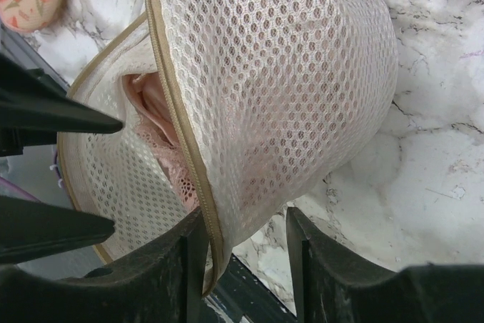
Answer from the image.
The bag at pixel x=244, y=83 lies ahead of the gripper tips, along the gripper axis, by 2.0 centimetres.
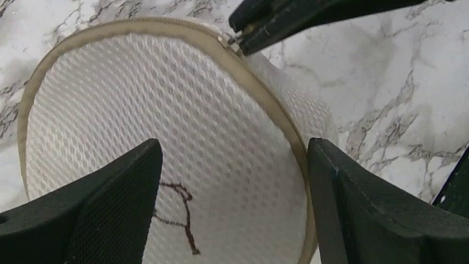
The laundry bag at pixel x=143, y=79 lies ahead of the gripper tips, along the gripper axis, by 2.7 centimetres.
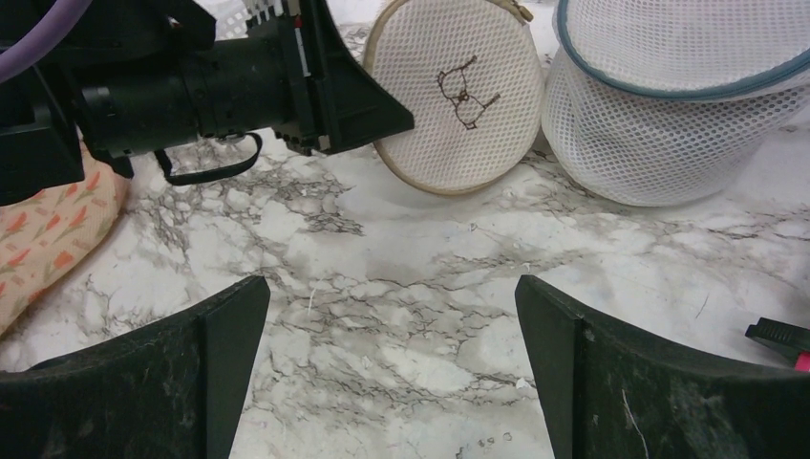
The laundry bag at pixel x=679, y=76 lies ahead of the gripper tips, along the gripper axis, by 14.6 centimetres.
